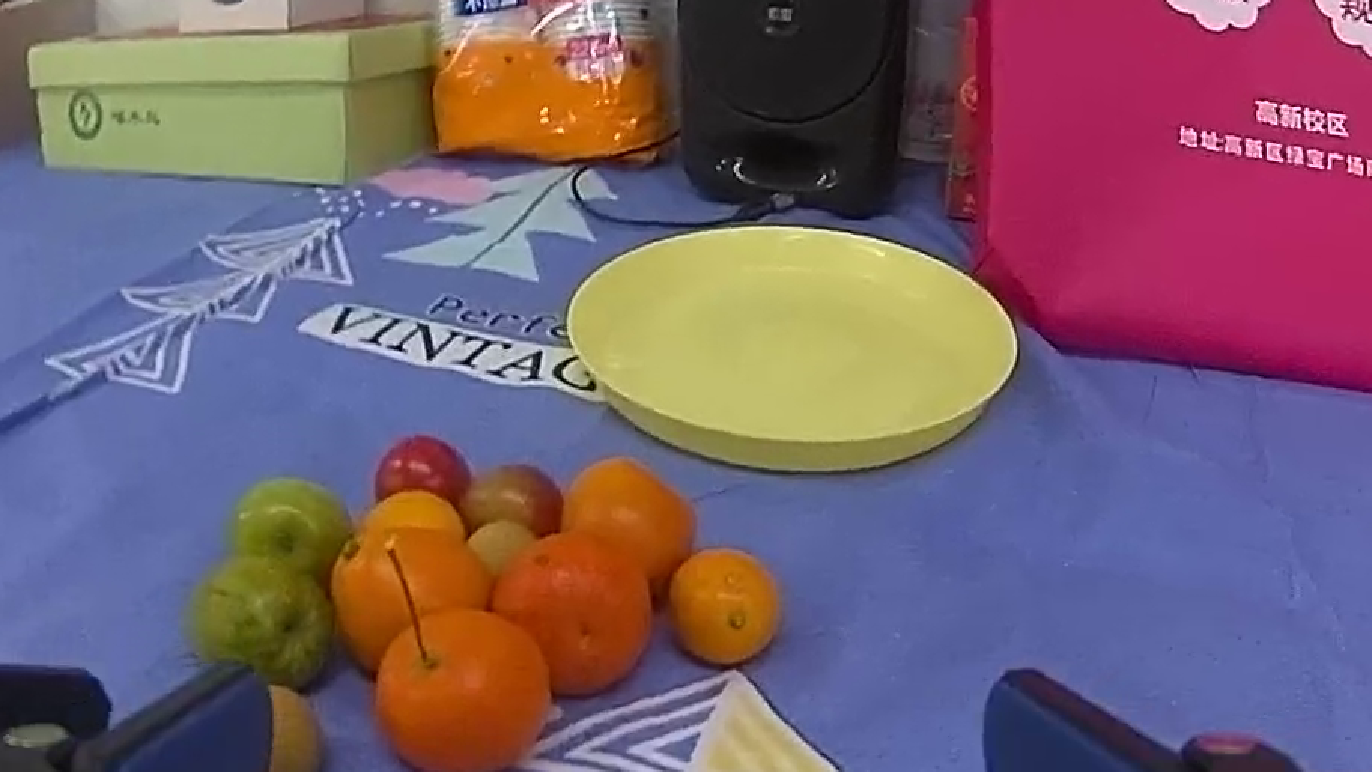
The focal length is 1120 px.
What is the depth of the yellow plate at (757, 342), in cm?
45.7
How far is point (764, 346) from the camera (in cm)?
47.7
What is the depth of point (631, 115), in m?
0.670
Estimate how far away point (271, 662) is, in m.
0.276
